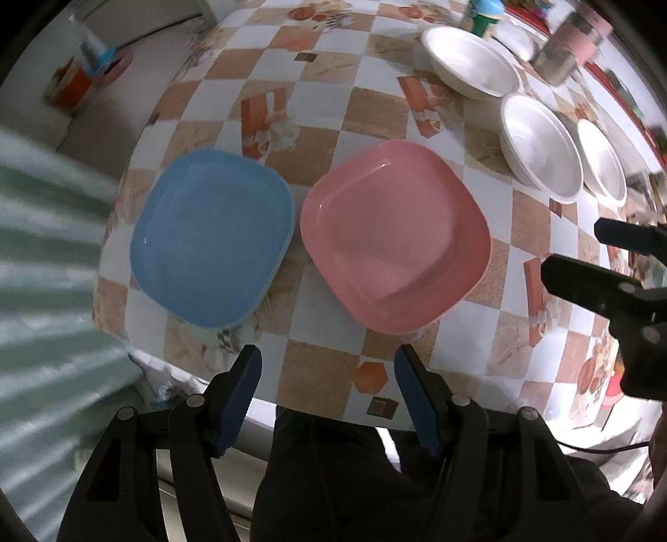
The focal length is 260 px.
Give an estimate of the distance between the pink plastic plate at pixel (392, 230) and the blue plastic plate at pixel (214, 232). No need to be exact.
Straight line: 154 mm.
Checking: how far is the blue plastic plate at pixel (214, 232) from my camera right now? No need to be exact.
206 mm from the camera.
